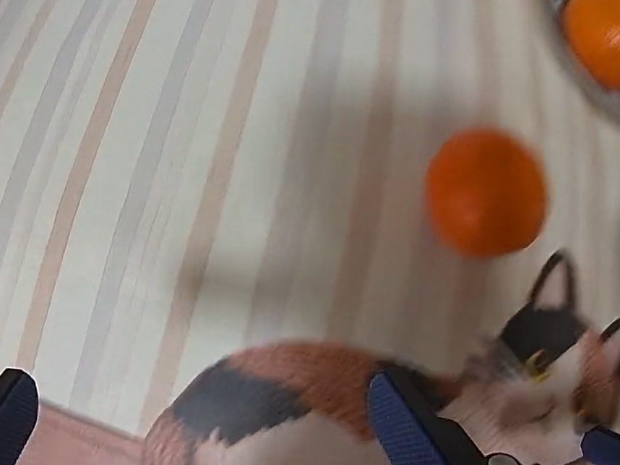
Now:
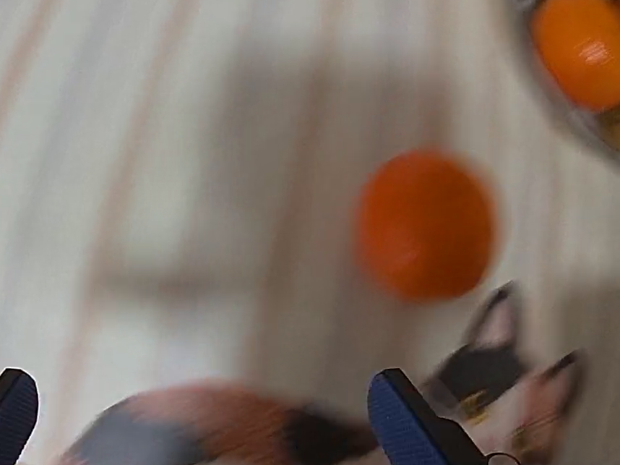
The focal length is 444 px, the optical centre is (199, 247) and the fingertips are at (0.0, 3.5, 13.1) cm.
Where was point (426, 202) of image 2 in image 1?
[484, 169]
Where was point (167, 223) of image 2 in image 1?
[257, 205]
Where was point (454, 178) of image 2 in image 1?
[507, 151]
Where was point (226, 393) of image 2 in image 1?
[314, 351]
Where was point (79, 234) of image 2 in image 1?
[177, 218]
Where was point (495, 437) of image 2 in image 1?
[556, 397]
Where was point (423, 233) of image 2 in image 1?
[484, 199]
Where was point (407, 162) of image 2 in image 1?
[466, 139]
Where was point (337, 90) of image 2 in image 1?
[401, 90]
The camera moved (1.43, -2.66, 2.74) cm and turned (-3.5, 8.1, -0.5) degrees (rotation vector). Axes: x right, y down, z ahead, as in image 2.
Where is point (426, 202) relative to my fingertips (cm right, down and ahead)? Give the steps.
Match in image 1: (484, 169)
Lens distortion: too large to triangulate
Depth ≈ 15.4 cm
Right of the camera ≈ 8.7 cm
Down from the camera ≈ -1.7 cm
From the fingertips = (right, down, depth) - fingertips = (8.7, -1.7, 15.4) - (0.0, 3.5, 13.1) = (8.7, -5.2, 2.3) cm
Is that point where the fingertips would close? no
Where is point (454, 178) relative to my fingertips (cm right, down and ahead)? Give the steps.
Match in image 1: (507, 151)
Lens distortion: too large to triangulate
Depth ≈ 15.8 cm
Right of the camera ≈ 10.4 cm
Down from the camera ≈ -2.8 cm
From the fingertips = (right, down, depth) - fingertips = (10.4, -2.8, 15.8) - (0.0, 3.5, 13.1) = (10.4, -6.3, 2.7) cm
Is that point where the fingertips would close? no
